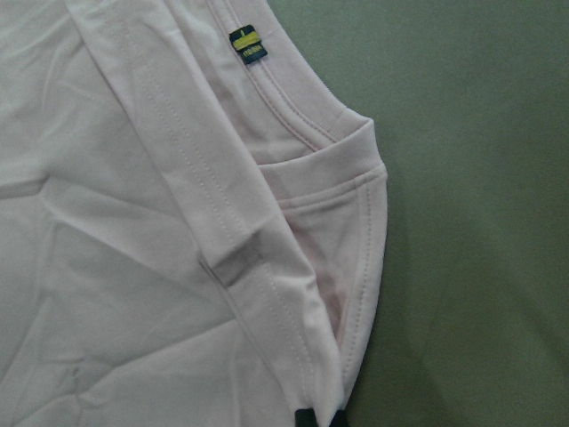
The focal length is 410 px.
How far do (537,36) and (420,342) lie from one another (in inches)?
5.34

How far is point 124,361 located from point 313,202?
0.10 m

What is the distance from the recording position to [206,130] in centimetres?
17.9

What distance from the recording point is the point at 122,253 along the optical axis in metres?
0.18

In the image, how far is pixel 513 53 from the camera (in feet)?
0.56

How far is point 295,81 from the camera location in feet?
0.59

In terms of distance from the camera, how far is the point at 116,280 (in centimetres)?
17.9

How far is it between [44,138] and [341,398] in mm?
171

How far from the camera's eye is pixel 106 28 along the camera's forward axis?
0.19 m

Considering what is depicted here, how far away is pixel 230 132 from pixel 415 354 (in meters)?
0.12

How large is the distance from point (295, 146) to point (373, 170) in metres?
0.04

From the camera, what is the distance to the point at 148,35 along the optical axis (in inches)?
7.35

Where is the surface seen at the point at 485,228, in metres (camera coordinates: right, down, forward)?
(0.081, 0.006, 0.166)

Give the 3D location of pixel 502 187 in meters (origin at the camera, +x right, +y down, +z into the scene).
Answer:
(0.088, -0.010, 0.167)

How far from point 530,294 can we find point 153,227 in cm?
15.7

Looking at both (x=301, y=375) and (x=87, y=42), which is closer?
(x=301, y=375)

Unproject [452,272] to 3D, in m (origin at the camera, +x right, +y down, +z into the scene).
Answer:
(0.067, 0.024, 0.165)

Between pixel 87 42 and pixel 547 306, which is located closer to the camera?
pixel 547 306

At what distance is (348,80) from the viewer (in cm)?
17.8

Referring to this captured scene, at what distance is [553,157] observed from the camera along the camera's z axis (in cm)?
16.6

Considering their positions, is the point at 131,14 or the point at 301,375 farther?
the point at 131,14
